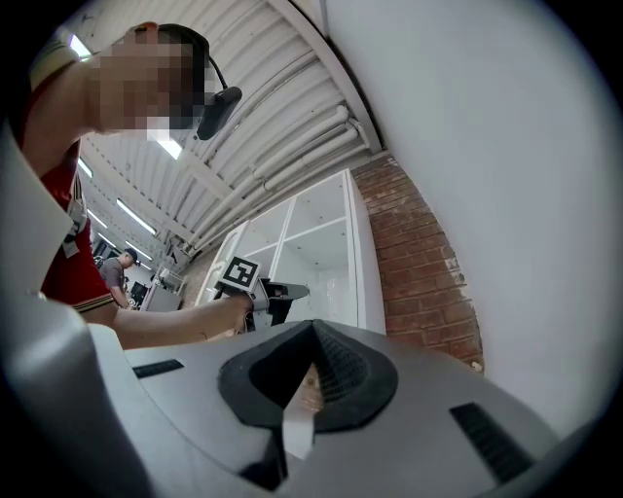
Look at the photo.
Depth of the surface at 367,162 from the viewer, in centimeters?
111.3
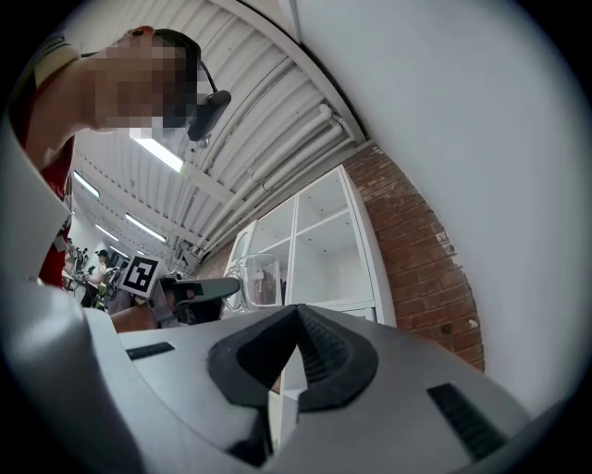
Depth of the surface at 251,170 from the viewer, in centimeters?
139.8
